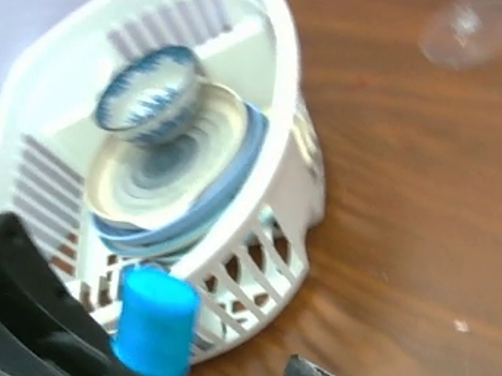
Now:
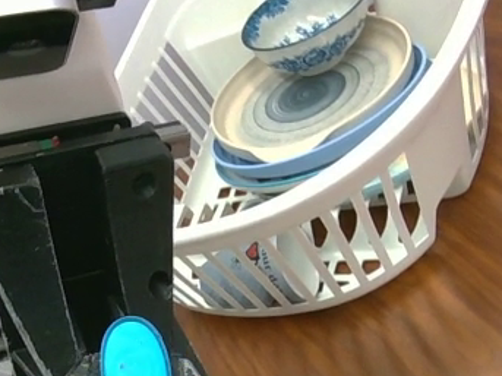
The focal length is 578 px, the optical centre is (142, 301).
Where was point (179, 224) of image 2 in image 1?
[79, 299]
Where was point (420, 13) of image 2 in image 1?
[243, 76]
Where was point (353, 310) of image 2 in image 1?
[258, 342]
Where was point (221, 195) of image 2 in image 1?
[110, 262]
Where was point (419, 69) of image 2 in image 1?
[256, 124]
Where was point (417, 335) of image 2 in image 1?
[316, 351]
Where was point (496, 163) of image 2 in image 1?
[337, 188]
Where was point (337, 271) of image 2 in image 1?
[234, 311]
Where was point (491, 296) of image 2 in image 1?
[365, 302]
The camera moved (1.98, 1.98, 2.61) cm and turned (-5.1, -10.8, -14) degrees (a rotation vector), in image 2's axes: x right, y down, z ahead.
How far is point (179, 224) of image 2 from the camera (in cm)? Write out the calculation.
In image 1: (79, 299)
Lens distortion: small
Without the rotation = (79, 299) rotated by (5.1, 10.8, 14) degrees = (196, 246)
Shift in y = 246 - 224 = 22 px
Pixels from centre = 246 - 301 = -55 px
Depth = (focal length × move down - pixels from centre × move ahead) / shift = (578 × 1.98 - (-55) × 2.61) / 22 = (1144.44 - (-143.55)) / 22 = 1287.99 / 22 = 58.5 cm
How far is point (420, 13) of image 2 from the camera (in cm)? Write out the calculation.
In image 1: (243, 76)
Lens distortion: too large to triangulate
Estimated depth ≈ 50.1 cm
